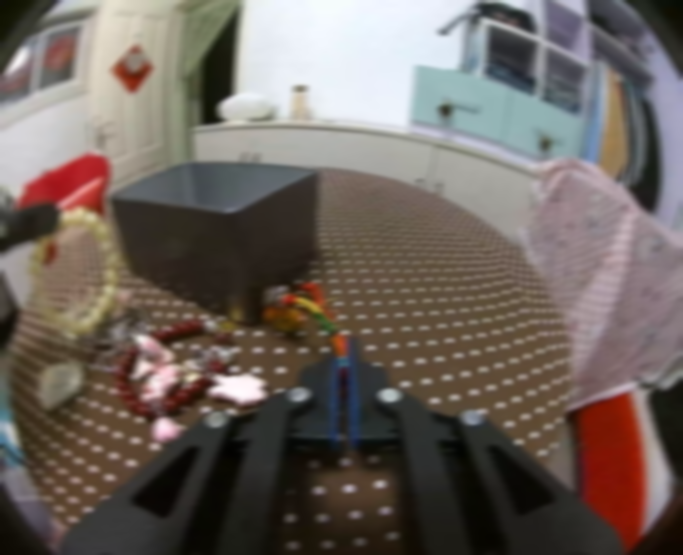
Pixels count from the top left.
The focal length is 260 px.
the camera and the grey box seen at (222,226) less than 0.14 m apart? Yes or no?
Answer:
yes
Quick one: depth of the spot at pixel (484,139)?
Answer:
0.789 m
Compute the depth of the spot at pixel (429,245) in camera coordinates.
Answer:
0.239 m
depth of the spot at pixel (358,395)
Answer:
0.082 m
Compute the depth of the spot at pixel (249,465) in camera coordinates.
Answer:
0.048 m
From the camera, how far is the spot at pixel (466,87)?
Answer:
0.694 m
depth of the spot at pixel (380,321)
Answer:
0.155 m
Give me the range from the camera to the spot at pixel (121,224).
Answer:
0.142 m
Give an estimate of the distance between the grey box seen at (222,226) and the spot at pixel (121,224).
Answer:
0.118 m
